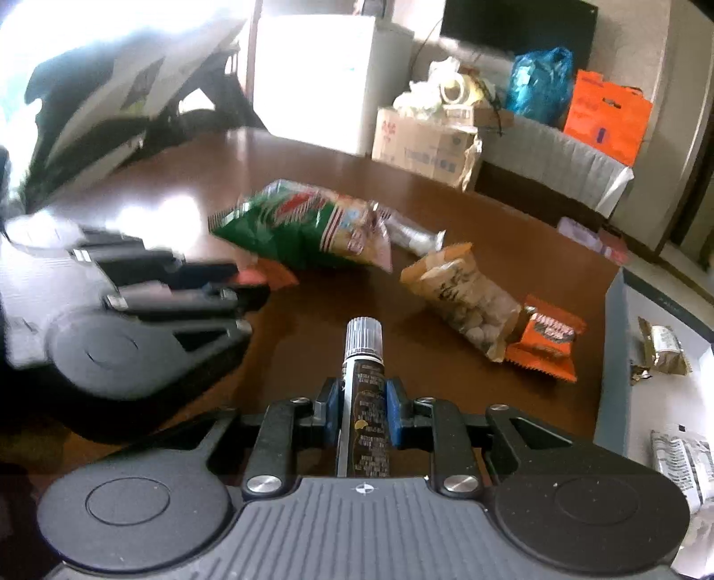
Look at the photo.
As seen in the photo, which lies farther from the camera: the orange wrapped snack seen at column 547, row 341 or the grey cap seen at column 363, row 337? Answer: The orange wrapped snack
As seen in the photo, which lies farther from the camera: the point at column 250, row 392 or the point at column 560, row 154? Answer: The point at column 560, row 154
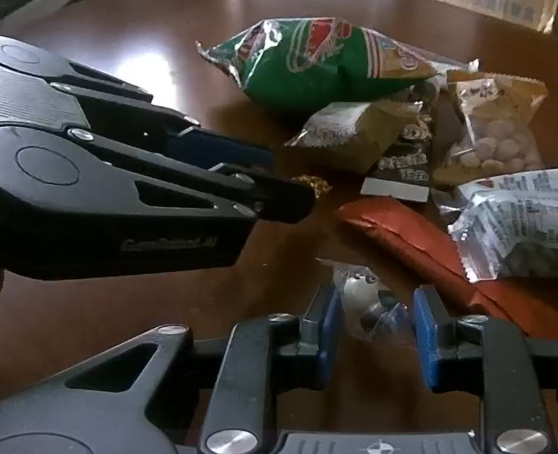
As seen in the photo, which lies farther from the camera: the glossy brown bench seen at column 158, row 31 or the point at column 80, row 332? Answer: The glossy brown bench seen at column 158, row 31
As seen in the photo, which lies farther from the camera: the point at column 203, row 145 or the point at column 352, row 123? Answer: The point at column 352, row 123
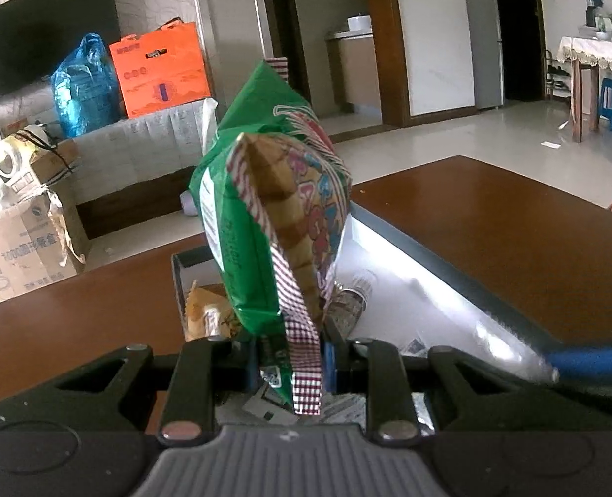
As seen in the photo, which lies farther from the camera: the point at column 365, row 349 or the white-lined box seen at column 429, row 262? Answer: The white-lined box seen at column 429, row 262
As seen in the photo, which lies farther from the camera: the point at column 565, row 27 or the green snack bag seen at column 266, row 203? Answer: The point at column 565, row 27
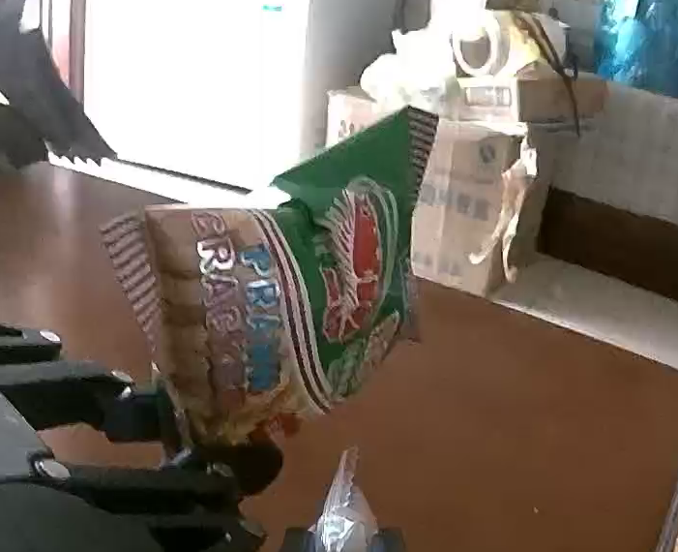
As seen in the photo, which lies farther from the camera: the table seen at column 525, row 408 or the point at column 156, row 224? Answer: The table seen at column 525, row 408
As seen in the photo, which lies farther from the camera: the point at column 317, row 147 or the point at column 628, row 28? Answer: The point at column 317, row 147
